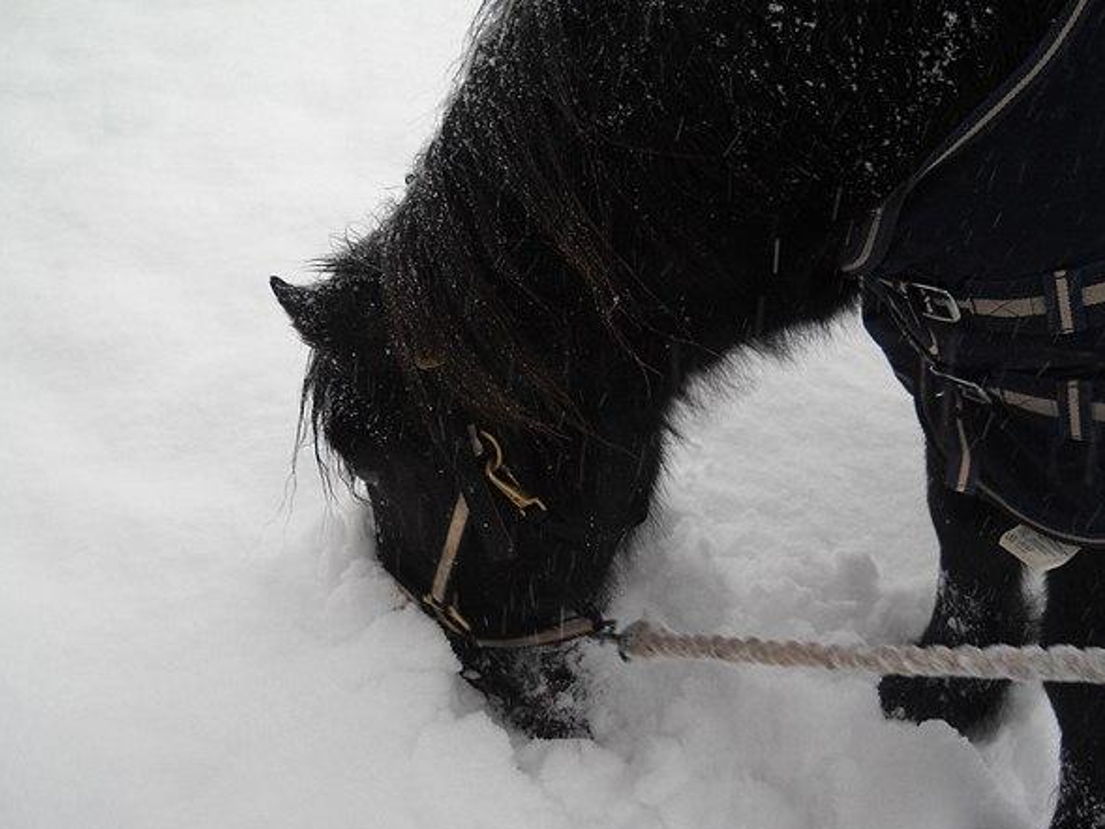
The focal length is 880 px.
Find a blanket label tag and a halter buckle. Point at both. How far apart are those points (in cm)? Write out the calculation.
Blanket label tag: at (1038, 548), depth: about 76.0 cm
Halter buckle: at (505, 475), depth: about 82.0 cm
Gap across the image: about 46.7 cm
Depth gap = 82.0 - 76.0 = 6.0 cm
Distance = sqrt(gap across the image^2 + depth gap^2) = sqrt(46.7^2 + 6.0^2) = 47.1 cm
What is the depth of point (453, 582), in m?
0.92
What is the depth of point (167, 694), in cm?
96.9
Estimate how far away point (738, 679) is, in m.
1.09
